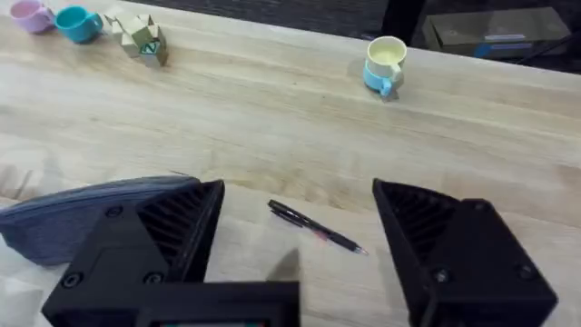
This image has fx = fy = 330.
How far is the pen at (317,228) away from the bag at (83,213)?
=> approx 0.274 m
what is distance of the bag at (83,213) to the camera
=> It's 0.371 m away.
Distance between point (132,159) and point (460,98) please
=> About 0.513 m.
Find the depth of the pen at (317,228).
=> Depth: 0.432 m.
Depth-wise, which is further back, point (182,18) or point (547,53)?
=> Point (547,53) is the farther one.
depth from camera for point (132,159)
=> The depth is 0.487 m.
